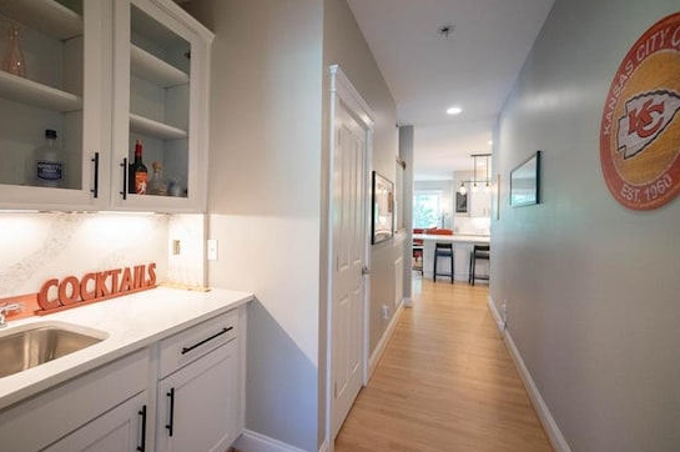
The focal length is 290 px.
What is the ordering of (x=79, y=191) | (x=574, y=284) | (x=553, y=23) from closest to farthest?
(x=79, y=191) → (x=574, y=284) → (x=553, y=23)

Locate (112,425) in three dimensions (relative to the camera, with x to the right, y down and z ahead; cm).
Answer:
(-80, 69, 100)

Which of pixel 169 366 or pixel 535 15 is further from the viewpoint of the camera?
pixel 535 15

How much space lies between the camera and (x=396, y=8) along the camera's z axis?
1.92m

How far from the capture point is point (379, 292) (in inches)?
114

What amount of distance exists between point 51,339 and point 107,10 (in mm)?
1425

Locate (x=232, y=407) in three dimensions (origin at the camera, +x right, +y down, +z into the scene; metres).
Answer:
(-0.59, 0.98, 1.59)

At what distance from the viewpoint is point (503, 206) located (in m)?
3.63

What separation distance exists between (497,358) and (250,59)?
10.9ft

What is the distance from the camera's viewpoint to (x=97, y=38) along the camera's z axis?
114cm

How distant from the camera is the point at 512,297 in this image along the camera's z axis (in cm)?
307

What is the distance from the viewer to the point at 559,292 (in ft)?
5.97

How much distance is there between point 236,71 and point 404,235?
332cm

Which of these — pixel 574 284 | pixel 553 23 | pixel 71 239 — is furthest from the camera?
pixel 553 23

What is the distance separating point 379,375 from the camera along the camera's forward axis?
2.61m

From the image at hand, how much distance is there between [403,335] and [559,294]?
195cm

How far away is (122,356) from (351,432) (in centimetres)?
150

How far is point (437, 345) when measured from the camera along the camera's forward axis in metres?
3.25

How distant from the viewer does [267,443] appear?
1.63m

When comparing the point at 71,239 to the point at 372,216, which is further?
the point at 372,216

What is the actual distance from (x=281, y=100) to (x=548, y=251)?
194 centimetres

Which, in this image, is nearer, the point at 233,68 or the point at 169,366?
the point at 169,366

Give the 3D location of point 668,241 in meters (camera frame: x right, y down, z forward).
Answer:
(1.03, 0.05, 0.98)
